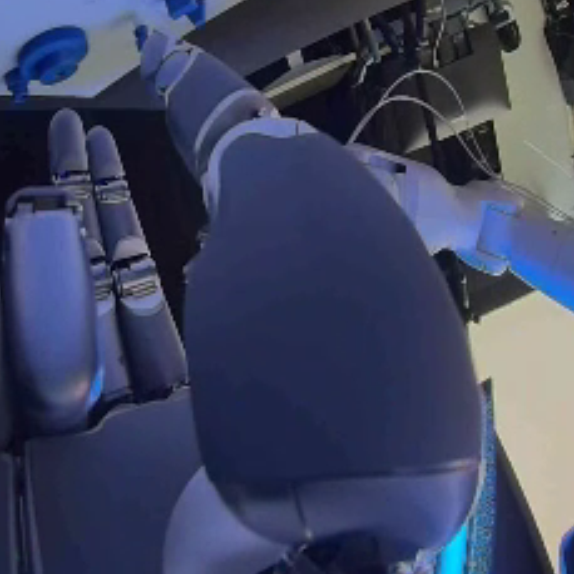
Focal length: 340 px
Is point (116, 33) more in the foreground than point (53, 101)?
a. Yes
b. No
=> a
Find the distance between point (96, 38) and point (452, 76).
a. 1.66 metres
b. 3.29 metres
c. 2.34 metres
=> a
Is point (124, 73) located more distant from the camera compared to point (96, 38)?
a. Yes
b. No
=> a
